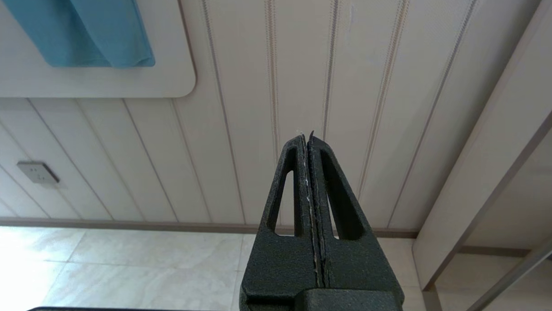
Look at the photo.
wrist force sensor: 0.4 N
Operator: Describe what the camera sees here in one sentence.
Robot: A black gripper in front of a pale panelled wall with an outlet on it, a light floor along the bottom, and something blue on a white surface at the top left.
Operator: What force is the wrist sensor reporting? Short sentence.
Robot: The wrist force sensor reads 0.4 N.
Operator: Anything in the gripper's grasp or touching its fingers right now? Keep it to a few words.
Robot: Nothing, it's empty
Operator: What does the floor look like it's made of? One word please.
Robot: Tile
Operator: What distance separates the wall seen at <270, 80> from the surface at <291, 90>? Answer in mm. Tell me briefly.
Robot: Estimated: 53 millimetres.
